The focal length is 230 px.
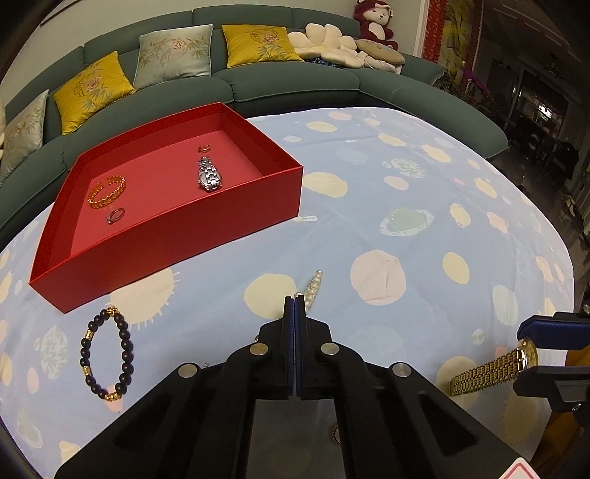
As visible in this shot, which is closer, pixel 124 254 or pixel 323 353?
pixel 323 353

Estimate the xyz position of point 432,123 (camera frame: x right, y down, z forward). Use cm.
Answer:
(57.1, -52.0, 73.2)

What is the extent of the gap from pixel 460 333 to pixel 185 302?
0.20 m

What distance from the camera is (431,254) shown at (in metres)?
0.18

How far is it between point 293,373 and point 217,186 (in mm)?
194

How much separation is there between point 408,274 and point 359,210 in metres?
0.07

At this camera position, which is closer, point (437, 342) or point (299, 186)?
point (437, 342)

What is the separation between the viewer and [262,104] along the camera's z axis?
2.568 feet

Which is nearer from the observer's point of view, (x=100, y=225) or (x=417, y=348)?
(x=417, y=348)

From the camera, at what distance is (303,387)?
0.07m

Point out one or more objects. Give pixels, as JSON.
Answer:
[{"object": "pearl strand", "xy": [312, 287]}]

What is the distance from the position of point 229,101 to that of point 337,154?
0.69m

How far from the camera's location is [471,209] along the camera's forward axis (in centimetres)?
22.8

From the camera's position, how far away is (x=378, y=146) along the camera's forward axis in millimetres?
303

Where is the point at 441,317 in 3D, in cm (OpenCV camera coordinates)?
(10.8, 5.2, 14.0)

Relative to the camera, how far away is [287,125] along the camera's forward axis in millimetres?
329

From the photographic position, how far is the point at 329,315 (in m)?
0.14

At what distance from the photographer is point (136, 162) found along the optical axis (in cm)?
25.6
